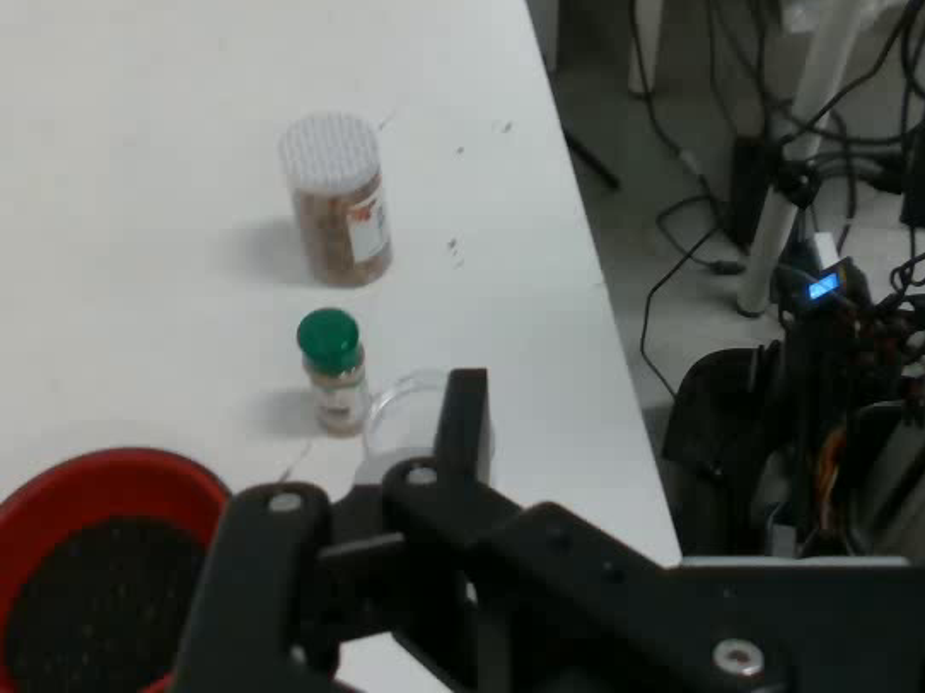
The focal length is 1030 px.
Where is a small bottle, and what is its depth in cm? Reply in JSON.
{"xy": [331, 371], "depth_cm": 61.9}
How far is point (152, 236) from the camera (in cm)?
78.0
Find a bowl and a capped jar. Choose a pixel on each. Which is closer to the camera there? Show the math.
Bowl: at (101, 487), depth ≈ 61.5 cm
Capped jar: at (338, 198), depth ≈ 67.9 cm
Compare the depths: 61.5 < 67.9
Closer: bowl
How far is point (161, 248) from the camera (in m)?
0.774
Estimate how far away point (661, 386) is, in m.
1.365
